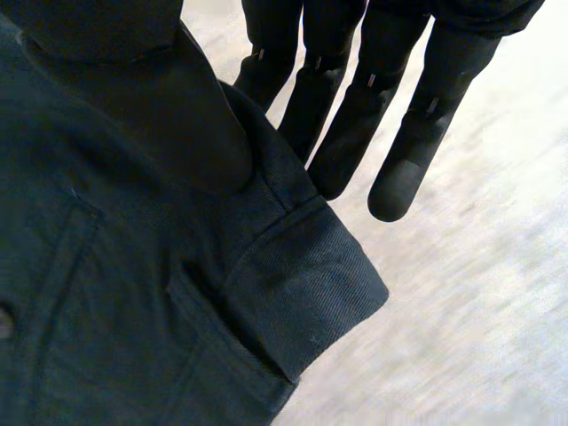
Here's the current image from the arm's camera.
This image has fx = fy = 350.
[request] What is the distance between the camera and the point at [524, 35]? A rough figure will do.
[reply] 60 centimetres
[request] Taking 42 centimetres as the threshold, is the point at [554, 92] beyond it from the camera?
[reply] yes
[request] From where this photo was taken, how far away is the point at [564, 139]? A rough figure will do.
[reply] 56 centimetres
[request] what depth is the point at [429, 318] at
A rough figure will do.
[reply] 52 centimetres
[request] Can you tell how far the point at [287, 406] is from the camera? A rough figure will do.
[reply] 50 centimetres
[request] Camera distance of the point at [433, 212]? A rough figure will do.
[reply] 55 centimetres
